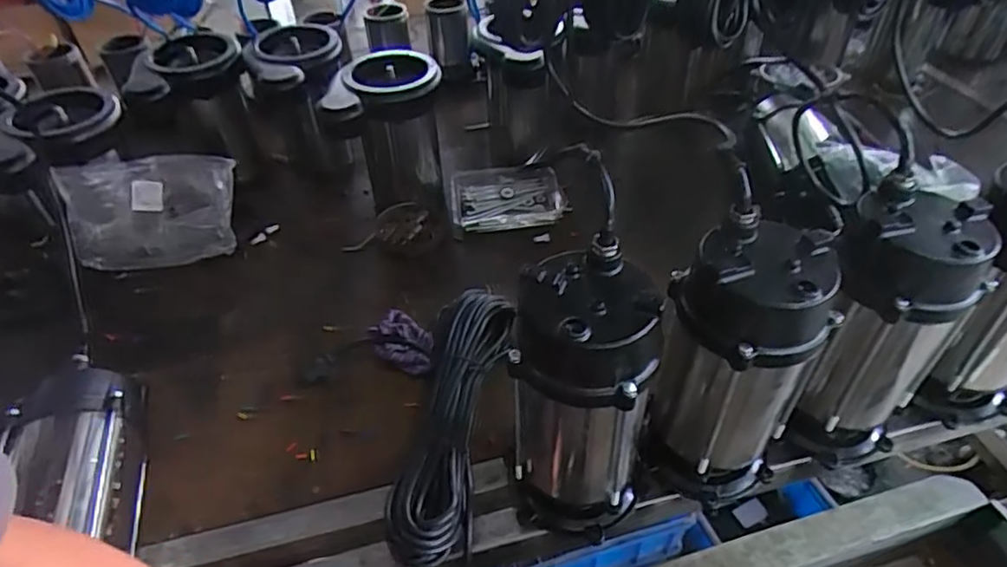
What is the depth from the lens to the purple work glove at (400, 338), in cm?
80.1
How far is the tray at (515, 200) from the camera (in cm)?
104.3
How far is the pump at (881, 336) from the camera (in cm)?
62.1
